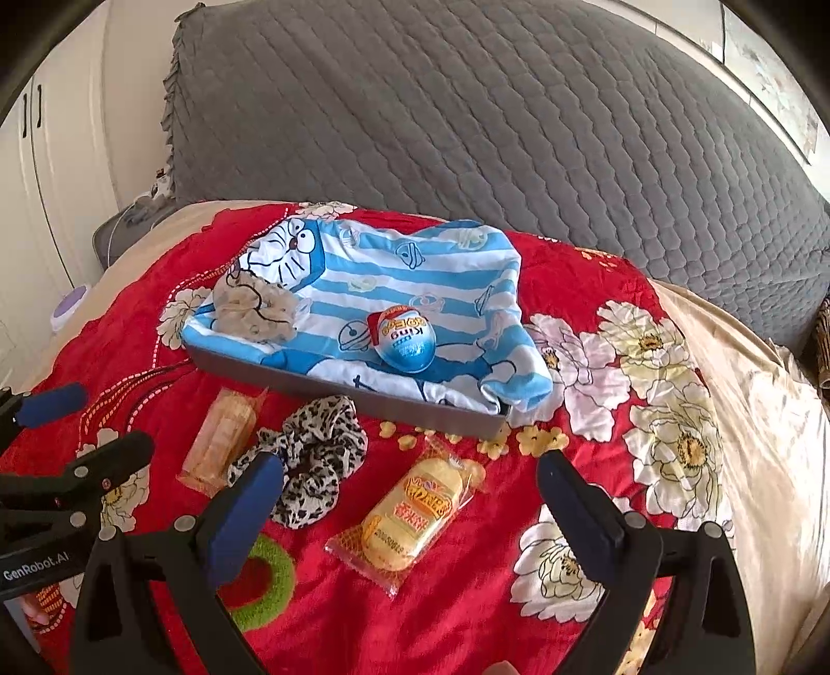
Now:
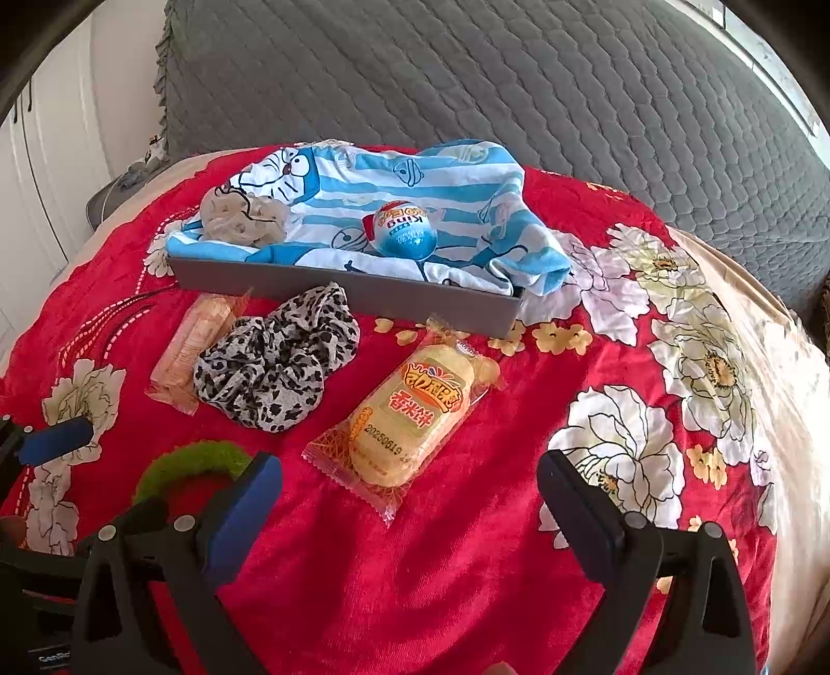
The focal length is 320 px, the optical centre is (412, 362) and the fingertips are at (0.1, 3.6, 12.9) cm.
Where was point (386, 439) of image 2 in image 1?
[391, 541]
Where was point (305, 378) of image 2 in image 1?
[324, 486]
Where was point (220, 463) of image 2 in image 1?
[258, 554]
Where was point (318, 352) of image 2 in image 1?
[333, 460]
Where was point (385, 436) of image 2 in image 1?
[391, 539]
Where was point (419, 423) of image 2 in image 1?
[417, 528]
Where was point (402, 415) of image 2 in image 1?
[404, 522]
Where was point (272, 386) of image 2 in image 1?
[297, 493]
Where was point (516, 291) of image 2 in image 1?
[503, 408]
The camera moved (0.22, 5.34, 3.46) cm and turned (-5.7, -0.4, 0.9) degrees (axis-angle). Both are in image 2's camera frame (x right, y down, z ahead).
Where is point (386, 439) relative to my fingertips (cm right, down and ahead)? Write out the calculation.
In image 1: (391, 541)
Lens distortion: too large to triangulate
Depth by eye ≈ 14.2 cm
Right of the camera = (x − centre x) × depth ÷ focal length = (386 − 412) × 14.2 ÷ 320 = -1.2 cm
Down from the camera = (y − centre y) × depth ÷ focal length = (439 − 362) × 14.2 ÷ 320 = 3.4 cm
From the fingertips = (right, down, depth) − fingertips = (-1.2, 3.4, 14.2) − (0.1, 3.6, 12.9) = (-1.3, -0.2, 1.3) cm
Is that point where the fingertips would close? maybe
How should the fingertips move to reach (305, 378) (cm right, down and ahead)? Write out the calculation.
In image 1: (324, 486)
Lens distortion: too large to triangulate
Depth by eye ≈ 16.3 cm
Right of the camera ≈ -5.7 cm
Down from the camera ≈ 0.8 cm
From the fingertips = (right, down, depth) − fingertips = (-5.7, 0.8, 16.3) − (0.1, 3.6, 12.9) = (-5.8, -2.8, 3.4) cm
Is that point where the fingertips would close? no
